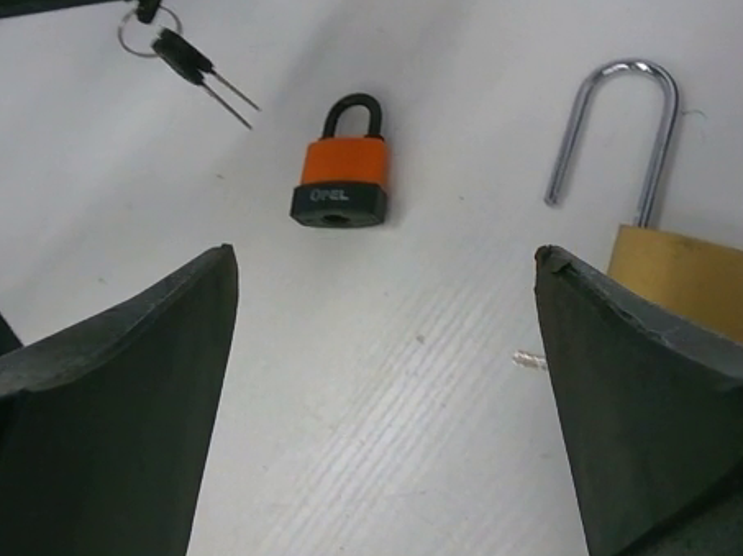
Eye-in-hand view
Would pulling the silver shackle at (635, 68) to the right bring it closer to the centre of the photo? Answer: No.
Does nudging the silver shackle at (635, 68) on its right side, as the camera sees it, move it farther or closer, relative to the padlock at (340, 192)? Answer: Closer.
